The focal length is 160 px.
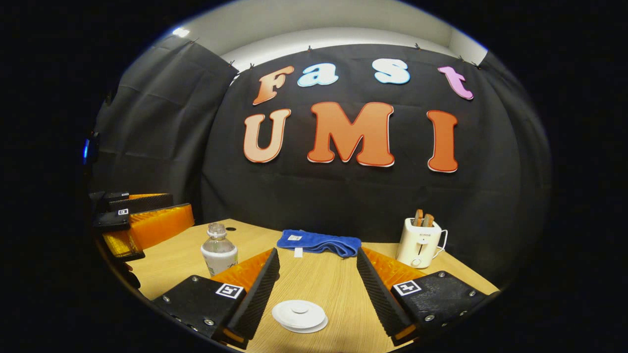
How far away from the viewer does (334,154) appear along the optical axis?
24.94 inches

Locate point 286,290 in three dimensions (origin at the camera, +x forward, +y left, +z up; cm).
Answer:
(27.3, 6.6, -30.1)

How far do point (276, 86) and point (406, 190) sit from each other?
93.9cm

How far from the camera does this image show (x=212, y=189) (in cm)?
85.5

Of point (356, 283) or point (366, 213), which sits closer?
point (356, 283)

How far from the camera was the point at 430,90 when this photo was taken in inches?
18.77

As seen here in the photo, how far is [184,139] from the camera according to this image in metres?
0.712

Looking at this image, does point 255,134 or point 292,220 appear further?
point 255,134

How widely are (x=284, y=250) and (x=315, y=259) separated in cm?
12.7

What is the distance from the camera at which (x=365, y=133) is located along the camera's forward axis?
1.933 ft

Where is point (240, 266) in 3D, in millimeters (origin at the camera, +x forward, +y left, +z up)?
(96, 58, -80)

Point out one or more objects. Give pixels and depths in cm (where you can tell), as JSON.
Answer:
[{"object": "white toaster", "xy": [420, 242], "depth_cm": 31.7}, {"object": "teacup lid", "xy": [299, 314]}, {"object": "folded blue cloth", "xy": [318, 243], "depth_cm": 51.9}]

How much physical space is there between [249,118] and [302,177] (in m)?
0.533

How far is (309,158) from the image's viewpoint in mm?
669

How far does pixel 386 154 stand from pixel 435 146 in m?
0.213

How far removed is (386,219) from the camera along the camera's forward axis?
55.3cm

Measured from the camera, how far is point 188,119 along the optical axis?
720mm
